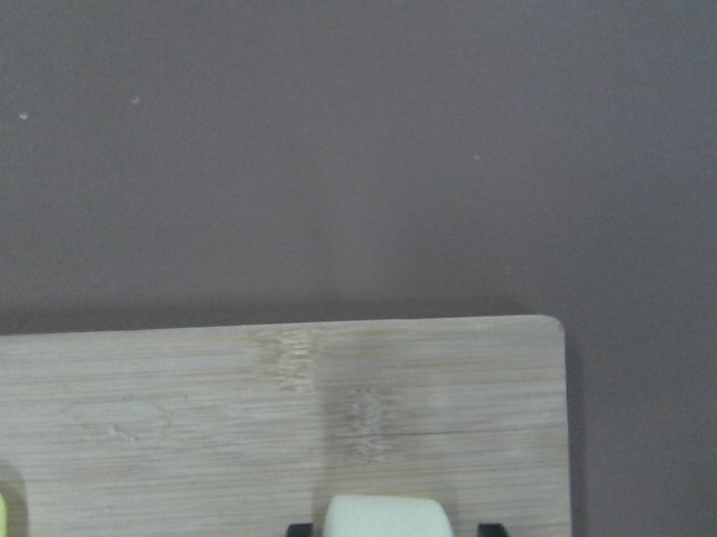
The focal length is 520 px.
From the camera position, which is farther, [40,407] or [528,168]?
[528,168]

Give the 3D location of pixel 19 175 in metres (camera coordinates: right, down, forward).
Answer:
(-0.111, -0.032, 0.169)

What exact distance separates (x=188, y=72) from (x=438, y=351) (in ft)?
0.401

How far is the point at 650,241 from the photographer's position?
183 mm

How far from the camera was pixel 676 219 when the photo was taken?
0.601ft

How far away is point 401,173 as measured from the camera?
0.177m

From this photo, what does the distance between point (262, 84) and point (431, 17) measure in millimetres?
62

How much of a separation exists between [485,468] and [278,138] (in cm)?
12.5

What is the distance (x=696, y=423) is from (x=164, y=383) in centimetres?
18.1

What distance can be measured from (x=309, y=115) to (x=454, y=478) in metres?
0.126

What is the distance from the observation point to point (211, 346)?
6.17 inches

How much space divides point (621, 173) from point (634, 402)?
80mm

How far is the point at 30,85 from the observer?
16.9 centimetres

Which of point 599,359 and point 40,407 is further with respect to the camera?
point 599,359

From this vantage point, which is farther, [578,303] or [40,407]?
[578,303]

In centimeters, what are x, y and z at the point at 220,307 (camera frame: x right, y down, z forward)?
(-4.6, 1.2, 17.3)

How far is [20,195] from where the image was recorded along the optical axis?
0.555 ft

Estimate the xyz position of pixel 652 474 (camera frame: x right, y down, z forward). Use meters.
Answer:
(0.103, 0.071, 0.182)

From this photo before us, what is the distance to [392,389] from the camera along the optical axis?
6.28 inches

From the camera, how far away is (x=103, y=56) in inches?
6.72

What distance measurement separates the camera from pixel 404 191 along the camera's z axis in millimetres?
177
